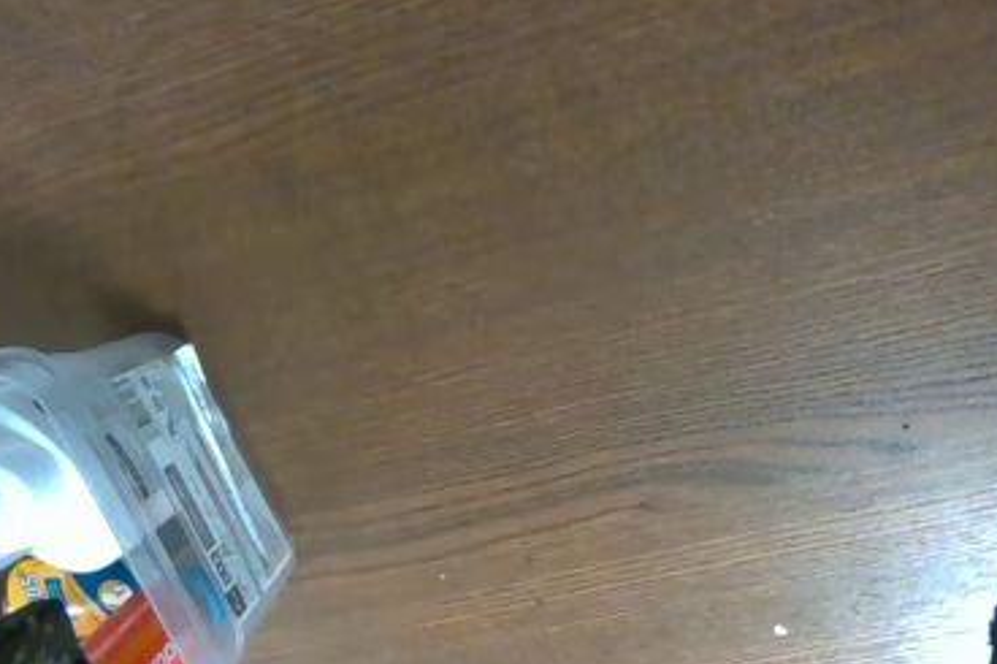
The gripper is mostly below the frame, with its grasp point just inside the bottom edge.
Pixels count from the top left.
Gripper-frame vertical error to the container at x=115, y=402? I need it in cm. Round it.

6 down

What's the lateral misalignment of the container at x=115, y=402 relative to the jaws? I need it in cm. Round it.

12 left

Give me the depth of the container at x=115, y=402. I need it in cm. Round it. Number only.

27

